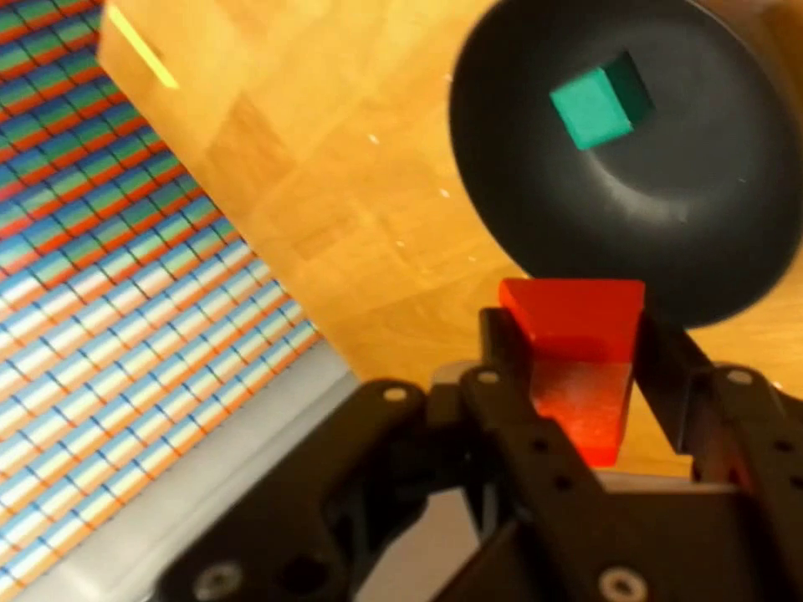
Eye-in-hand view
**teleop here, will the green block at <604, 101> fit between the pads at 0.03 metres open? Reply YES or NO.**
NO

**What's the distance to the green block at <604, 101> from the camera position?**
0.293 metres

